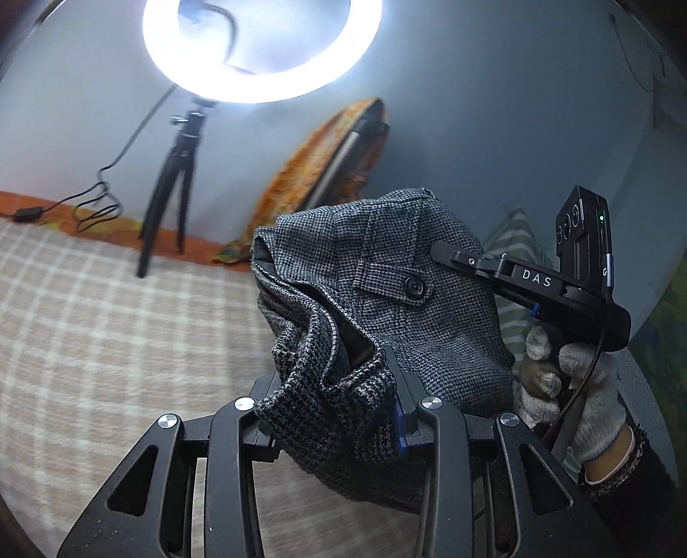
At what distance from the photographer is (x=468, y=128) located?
1.349 feet

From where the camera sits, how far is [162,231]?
1.144 ft

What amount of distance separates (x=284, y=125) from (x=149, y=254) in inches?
10.03

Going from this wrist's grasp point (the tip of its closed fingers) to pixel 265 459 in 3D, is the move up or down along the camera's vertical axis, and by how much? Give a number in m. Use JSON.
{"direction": "down", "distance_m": 0.018}

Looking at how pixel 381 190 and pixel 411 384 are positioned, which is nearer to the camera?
pixel 411 384

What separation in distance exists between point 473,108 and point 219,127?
45.6cm

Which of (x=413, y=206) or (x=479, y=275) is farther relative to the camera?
(x=413, y=206)

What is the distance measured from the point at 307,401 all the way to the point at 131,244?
37.1 centimetres

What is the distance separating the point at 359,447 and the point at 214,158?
1.279 ft

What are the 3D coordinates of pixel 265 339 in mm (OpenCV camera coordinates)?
(-92, 69, 321)

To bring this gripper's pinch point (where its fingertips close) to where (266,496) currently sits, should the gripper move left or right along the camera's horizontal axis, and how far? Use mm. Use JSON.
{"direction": "left", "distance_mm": 62}

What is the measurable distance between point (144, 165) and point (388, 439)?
41.5 centimetres

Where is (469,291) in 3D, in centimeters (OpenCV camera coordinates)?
(9.0, 0.4, 16.5)

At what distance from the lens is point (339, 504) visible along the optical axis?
0.637ft

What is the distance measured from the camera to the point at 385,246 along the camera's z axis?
0.567 ft

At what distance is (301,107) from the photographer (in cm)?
31.2

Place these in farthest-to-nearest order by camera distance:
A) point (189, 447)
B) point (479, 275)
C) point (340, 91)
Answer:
point (340, 91) > point (479, 275) > point (189, 447)

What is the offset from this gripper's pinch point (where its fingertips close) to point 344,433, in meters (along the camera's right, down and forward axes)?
(0.003, 0.018, -0.048)

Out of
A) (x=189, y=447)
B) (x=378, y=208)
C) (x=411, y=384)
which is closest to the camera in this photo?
(x=189, y=447)

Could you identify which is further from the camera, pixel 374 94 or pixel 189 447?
pixel 374 94

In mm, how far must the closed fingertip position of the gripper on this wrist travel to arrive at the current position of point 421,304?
69

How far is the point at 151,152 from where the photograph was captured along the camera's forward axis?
10.48 inches

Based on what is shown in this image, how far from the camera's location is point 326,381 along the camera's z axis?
0.287ft

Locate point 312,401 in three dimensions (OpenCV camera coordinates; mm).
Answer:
(-8, 38, 79)

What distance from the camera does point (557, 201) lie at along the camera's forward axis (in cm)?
67.8

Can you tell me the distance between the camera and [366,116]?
297mm

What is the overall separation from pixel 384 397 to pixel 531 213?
892mm
